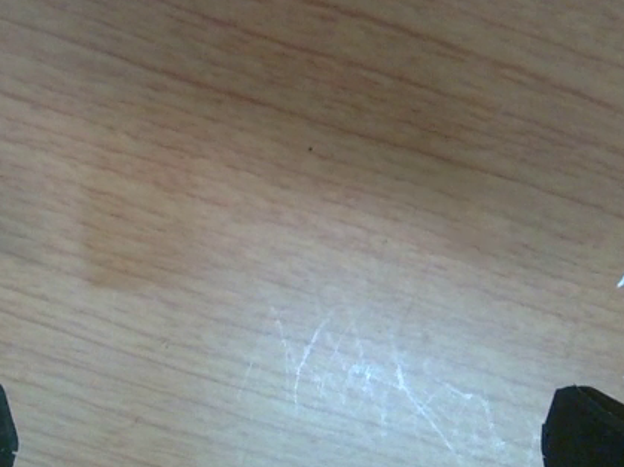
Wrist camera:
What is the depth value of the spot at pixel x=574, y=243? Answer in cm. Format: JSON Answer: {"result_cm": 11.8}
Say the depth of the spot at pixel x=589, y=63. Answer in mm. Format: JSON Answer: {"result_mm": 106}
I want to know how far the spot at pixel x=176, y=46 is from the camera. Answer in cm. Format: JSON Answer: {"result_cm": 10.2}
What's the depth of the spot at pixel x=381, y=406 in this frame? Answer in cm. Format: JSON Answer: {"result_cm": 13.0}
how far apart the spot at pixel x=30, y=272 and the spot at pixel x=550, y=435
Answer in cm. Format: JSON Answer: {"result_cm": 10.1}
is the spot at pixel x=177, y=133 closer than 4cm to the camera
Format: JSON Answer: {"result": false}
